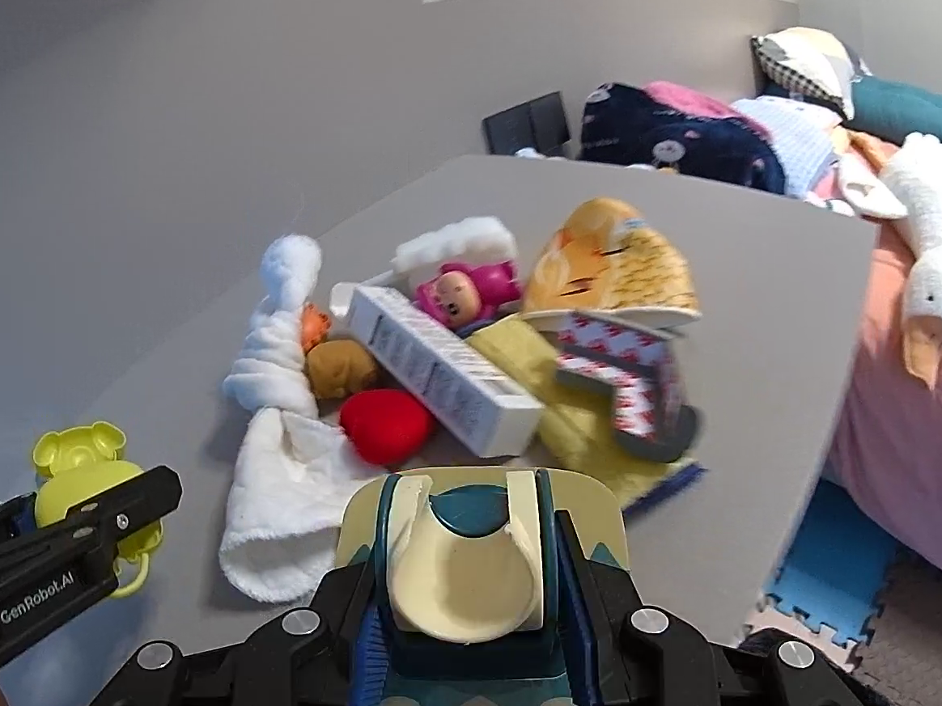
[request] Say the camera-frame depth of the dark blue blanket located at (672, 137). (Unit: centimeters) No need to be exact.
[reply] Around 56 centimeters.
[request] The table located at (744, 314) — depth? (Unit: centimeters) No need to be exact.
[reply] Around 26 centimeters.
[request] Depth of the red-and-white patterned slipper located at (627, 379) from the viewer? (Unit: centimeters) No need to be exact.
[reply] Around 22 centimeters.
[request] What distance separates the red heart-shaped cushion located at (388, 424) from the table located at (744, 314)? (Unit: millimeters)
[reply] Around 211 millimeters.
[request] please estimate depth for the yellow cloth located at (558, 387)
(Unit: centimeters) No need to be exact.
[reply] Around 23 centimeters.
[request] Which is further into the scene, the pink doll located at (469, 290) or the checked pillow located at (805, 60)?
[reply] The checked pillow.
